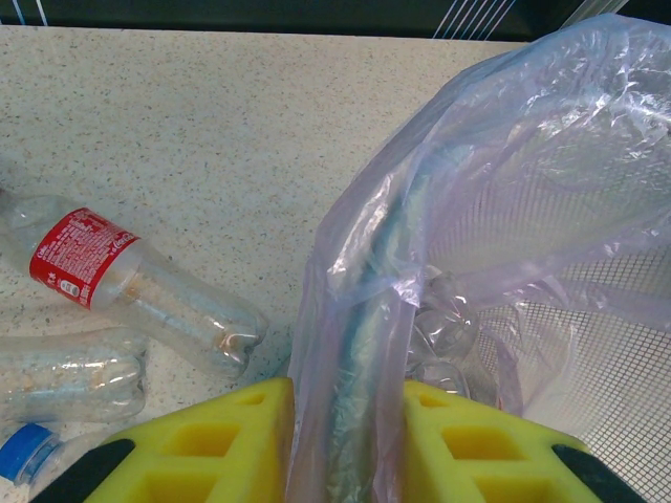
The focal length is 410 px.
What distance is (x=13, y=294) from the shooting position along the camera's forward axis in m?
0.301

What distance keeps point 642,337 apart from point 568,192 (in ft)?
0.349

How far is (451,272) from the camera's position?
0.697 feet

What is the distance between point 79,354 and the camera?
30.0 centimetres

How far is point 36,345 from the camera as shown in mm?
293

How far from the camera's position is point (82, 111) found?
1.233 feet

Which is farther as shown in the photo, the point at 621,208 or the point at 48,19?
the point at 48,19

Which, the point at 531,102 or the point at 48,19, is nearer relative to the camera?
the point at 531,102

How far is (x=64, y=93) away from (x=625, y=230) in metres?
0.454

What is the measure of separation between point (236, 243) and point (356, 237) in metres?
0.310

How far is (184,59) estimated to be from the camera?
43.8 centimetres

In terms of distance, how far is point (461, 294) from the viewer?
0.226 meters

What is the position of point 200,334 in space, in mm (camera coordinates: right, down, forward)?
(-110, 68, 332)

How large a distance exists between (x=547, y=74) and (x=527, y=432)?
10.1 centimetres

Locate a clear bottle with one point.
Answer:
(68, 376)

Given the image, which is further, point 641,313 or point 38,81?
point 38,81

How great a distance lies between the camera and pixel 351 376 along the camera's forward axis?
78mm

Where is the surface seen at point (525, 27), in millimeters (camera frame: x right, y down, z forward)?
(316, -371, 671)
